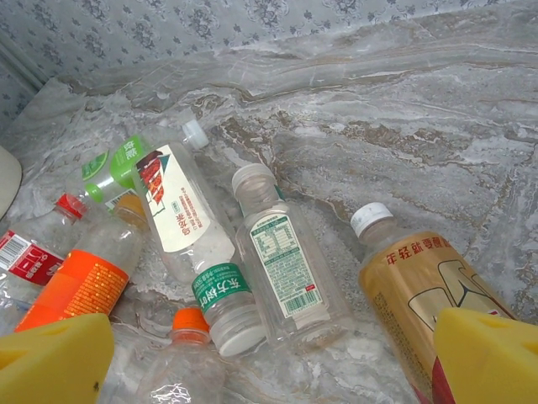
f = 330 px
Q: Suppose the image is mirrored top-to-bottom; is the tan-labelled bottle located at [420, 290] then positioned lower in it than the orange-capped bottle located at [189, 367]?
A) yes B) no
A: A)
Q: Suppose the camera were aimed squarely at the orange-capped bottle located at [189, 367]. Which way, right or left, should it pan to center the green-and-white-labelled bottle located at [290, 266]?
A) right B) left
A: A)
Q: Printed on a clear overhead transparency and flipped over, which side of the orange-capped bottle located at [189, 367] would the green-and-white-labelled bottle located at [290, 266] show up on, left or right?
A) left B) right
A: A)
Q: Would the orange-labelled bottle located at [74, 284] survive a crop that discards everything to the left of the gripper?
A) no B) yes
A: A)
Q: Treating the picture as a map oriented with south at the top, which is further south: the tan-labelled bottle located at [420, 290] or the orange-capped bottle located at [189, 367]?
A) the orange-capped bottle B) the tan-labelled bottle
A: B)
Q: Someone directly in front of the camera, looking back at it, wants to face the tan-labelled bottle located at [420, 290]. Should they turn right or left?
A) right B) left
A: B)
